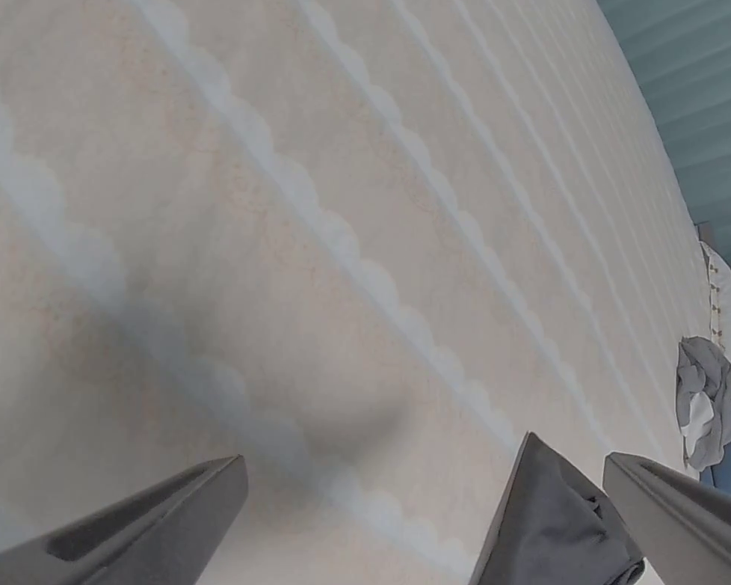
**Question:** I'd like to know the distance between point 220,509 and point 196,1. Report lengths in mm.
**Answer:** Just about 185mm.

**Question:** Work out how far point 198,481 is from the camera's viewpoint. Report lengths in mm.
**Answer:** It's about 81mm away.

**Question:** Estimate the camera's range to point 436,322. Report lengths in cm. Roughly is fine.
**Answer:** Estimated at 20cm.

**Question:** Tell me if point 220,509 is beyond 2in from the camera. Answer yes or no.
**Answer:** yes

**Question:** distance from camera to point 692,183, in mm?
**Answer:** 1240mm, roughly.

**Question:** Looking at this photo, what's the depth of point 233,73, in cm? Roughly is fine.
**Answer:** Approximately 14cm.

